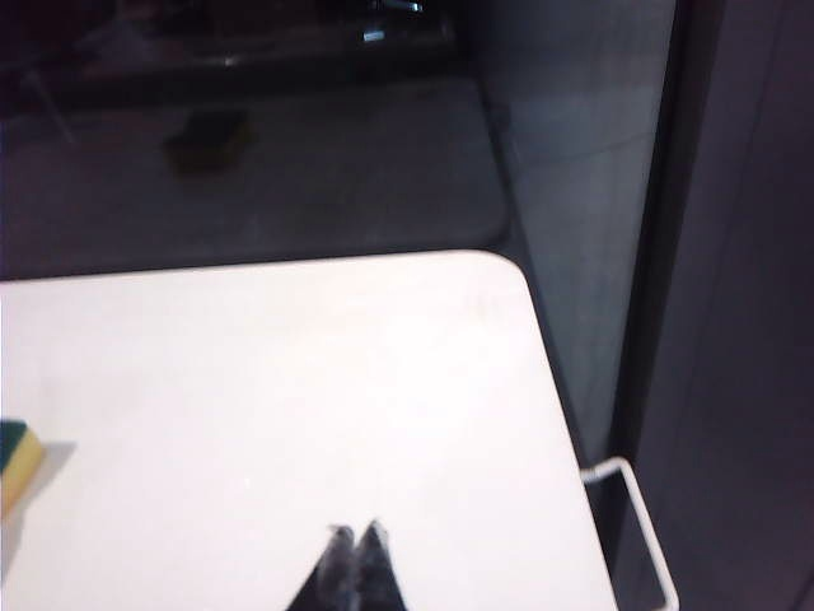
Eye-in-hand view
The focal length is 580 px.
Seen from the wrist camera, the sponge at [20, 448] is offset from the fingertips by 8.2in left.
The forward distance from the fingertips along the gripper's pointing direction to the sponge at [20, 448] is 6.3in.
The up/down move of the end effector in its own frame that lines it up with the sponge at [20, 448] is 5.9in down.
